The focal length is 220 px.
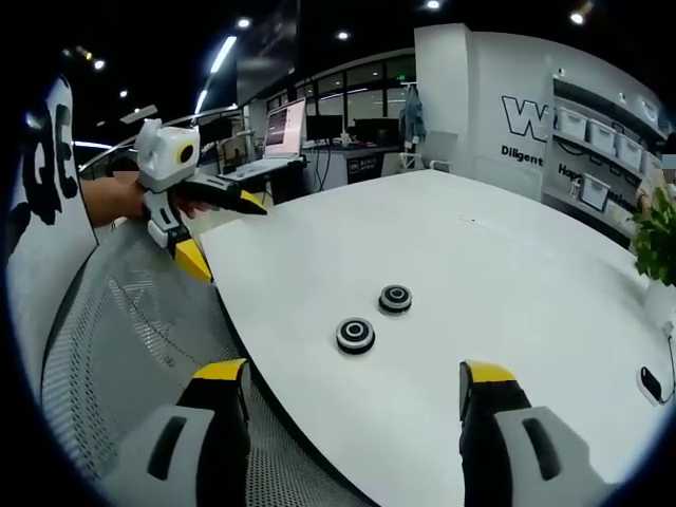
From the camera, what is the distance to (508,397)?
81 millimetres

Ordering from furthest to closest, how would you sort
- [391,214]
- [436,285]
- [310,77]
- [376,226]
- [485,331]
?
1. [310,77]
2. [391,214]
3. [376,226]
4. [436,285]
5. [485,331]

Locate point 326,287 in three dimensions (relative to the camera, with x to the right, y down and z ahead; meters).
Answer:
(-0.032, 0.042, 0.337)

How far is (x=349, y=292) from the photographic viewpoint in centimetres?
32.8

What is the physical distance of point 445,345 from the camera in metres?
0.236

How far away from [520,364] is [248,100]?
1136 mm

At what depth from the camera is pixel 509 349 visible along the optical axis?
0.214m

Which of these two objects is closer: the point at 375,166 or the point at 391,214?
the point at 391,214

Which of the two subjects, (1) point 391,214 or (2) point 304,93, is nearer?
(1) point 391,214

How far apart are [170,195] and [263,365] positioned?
0.232 meters

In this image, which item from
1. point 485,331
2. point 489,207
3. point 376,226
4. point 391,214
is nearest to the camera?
point 485,331

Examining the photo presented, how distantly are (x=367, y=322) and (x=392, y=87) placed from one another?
12.409 feet

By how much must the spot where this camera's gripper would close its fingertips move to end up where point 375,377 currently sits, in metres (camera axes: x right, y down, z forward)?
(0.025, 0.061, 0.085)

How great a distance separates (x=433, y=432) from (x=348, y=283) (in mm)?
243

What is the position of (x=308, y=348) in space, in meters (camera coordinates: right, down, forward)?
(-0.046, 0.103, 0.246)

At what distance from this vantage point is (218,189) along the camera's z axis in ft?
0.746

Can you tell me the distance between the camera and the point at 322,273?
36.9 cm

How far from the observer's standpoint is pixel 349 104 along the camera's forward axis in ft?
10.881

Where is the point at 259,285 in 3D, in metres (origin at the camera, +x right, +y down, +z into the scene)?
(-0.145, 0.042, 0.344)

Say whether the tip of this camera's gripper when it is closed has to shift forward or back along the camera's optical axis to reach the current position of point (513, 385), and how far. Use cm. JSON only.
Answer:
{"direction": "back", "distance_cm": 3.5}

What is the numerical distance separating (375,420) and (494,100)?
292.0 centimetres

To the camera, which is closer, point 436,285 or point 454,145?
point 436,285

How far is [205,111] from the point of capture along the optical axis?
3.424 m

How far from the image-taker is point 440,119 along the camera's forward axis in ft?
6.513

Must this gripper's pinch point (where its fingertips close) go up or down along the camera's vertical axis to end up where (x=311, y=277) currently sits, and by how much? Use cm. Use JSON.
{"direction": "up", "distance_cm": 3.4}

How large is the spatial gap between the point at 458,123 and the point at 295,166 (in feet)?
6.985

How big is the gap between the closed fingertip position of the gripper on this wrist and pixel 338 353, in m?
0.122
